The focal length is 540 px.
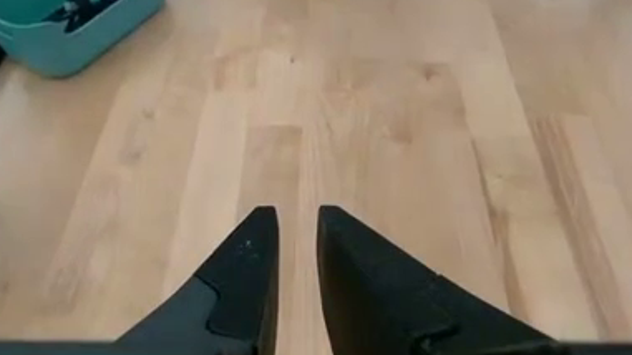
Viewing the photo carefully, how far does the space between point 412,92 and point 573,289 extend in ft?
0.686

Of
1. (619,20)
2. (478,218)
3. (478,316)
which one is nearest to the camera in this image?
(478,316)

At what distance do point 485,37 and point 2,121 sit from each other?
0.484m

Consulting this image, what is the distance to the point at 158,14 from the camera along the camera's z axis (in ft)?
1.969

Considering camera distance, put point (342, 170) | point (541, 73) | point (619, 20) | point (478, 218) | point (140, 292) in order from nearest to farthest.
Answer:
1. point (140, 292)
2. point (478, 218)
3. point (342, 170)
4. point (541, 73)
5. point (619, 20)

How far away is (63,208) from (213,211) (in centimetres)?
12.9

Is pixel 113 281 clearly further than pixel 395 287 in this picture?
Yes

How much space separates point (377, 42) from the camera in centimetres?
54.3

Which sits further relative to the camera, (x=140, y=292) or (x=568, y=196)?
(x=568, y=196)

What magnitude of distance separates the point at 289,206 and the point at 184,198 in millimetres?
87

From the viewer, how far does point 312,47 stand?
54.6cm

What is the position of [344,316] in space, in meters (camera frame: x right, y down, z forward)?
(0.004, 0.022, 0.088)

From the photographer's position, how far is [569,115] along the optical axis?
47.0 cm

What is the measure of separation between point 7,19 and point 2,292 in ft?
1.115

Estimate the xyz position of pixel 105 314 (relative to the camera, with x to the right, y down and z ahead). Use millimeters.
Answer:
(-149, 97, 369)

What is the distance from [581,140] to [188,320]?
0.451 meters

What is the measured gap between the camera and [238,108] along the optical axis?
0.495 meters

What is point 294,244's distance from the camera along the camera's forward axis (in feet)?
1.315

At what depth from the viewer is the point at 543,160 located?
0.440 metres

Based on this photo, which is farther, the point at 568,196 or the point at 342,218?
the point at 568,196

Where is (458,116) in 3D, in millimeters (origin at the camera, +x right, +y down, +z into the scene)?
(119, -52, 474)

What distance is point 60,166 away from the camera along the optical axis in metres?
0.459

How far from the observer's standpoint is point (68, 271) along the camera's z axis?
0.392 meters
